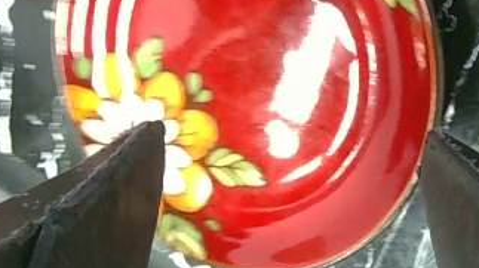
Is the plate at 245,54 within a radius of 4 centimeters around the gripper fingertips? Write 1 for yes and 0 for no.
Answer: 0
